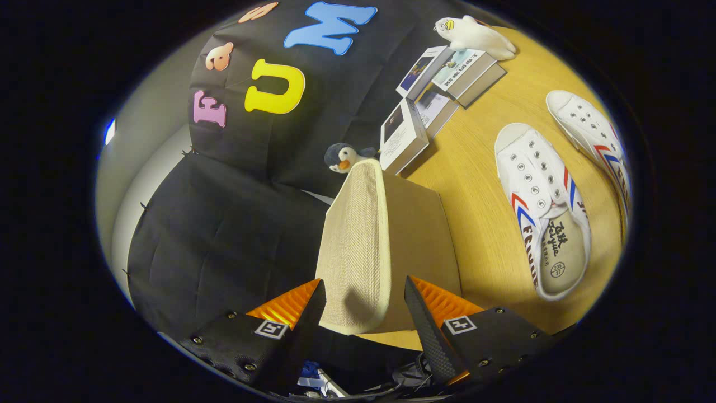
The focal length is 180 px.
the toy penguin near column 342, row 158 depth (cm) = 53.7
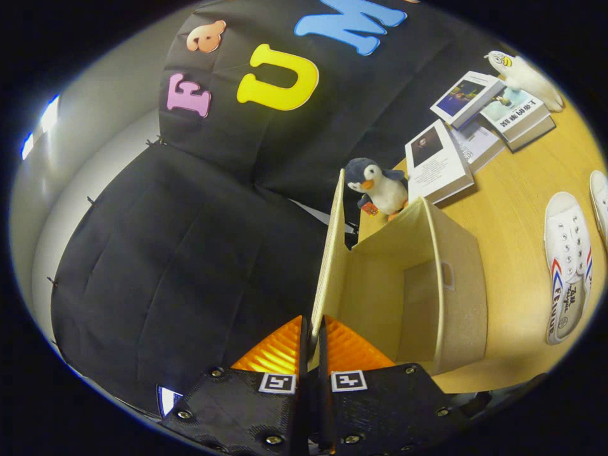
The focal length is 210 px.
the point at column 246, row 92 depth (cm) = 67.5
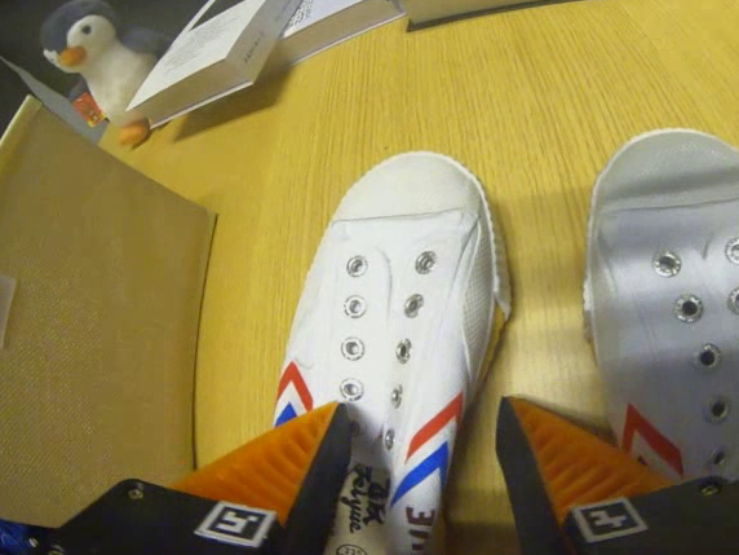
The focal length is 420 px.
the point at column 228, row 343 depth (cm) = 27.3
